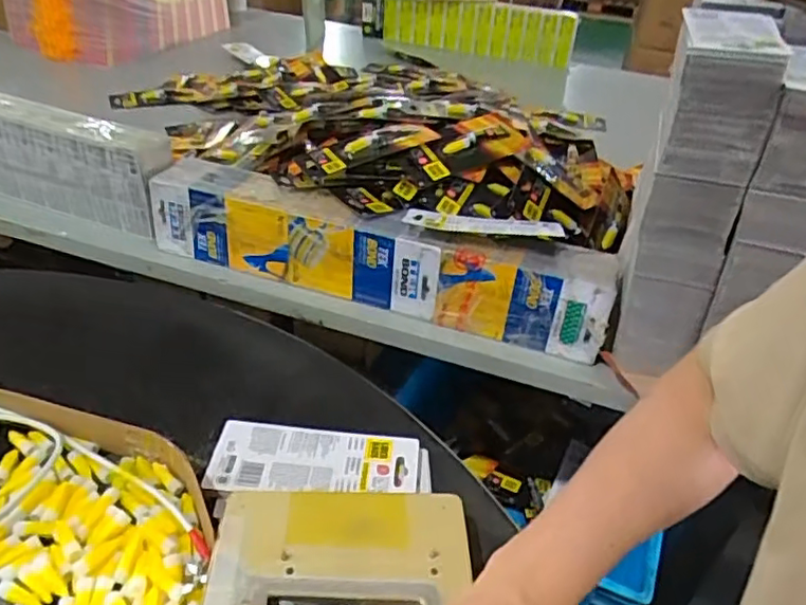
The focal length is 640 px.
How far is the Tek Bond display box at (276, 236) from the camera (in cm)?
71.9
